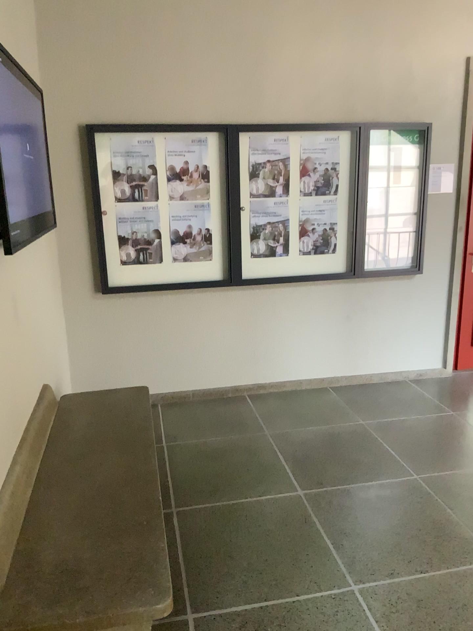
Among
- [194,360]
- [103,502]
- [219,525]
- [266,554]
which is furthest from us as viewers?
[194,360]

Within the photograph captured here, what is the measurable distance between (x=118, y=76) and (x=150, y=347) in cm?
187

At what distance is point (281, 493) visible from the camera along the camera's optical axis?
9.21 feet

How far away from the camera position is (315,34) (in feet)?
11.9

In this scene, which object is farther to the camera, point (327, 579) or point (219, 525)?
point (219, 525)

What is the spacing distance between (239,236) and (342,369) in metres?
1.39

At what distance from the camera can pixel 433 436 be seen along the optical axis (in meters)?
3.36

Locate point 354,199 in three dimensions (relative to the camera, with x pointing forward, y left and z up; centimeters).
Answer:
(390, -88, 81)

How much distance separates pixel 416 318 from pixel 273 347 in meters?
1.22

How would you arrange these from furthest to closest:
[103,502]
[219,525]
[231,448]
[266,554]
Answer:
[231,448], [219,525], [266,554], [103,502]

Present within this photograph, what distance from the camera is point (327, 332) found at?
4172 millimetres

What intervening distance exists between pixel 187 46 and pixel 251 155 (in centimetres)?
82

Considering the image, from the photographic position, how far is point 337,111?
12.4 feet

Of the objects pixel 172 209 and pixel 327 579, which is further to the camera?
pixel 172 209

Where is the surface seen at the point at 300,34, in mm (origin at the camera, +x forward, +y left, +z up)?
(3611, -447, 1882)

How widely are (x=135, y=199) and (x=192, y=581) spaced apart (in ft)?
7.95

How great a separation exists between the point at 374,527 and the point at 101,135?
2.86 meters

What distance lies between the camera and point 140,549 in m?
1.72

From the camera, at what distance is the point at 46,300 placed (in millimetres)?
3008

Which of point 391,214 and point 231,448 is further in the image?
point 391,214

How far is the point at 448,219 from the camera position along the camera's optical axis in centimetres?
413

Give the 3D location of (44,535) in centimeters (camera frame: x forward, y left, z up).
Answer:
(180, 65, -77)

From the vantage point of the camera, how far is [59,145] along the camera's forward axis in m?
3.46
